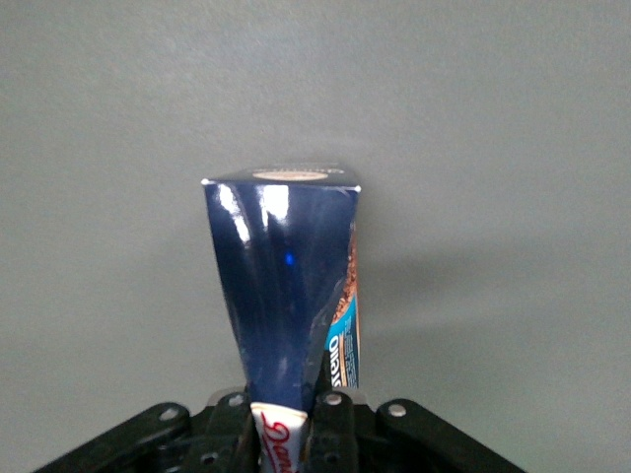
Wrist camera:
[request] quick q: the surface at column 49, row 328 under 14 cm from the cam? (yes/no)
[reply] No
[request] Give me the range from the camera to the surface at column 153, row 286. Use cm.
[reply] 24.9 cm
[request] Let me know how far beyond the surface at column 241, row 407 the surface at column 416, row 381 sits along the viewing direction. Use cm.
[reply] 14.4 cm
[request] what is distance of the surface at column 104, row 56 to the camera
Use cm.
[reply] 21.9 cm
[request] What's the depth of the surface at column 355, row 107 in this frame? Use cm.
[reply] 22.1 cm
